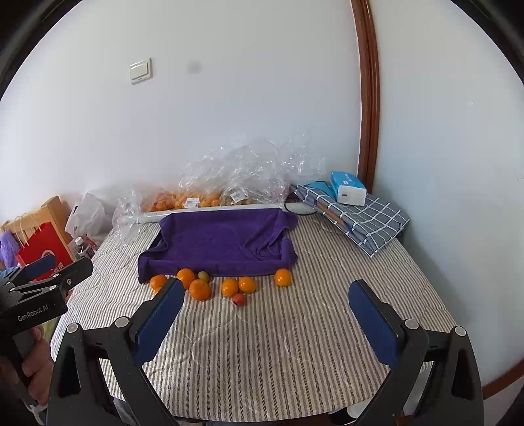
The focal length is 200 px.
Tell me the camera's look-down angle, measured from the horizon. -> 31°.
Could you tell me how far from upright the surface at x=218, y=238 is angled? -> 87°.
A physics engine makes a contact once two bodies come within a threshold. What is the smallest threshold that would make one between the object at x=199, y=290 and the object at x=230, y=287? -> 2 cm.
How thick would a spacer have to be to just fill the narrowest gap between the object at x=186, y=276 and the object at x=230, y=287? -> 6 cm.
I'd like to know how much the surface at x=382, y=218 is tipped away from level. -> 7°.
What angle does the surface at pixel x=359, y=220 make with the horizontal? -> 18°.
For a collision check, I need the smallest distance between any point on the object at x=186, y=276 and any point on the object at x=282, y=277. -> 16 cm.
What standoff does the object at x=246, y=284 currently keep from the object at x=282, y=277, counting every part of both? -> 4 cm.
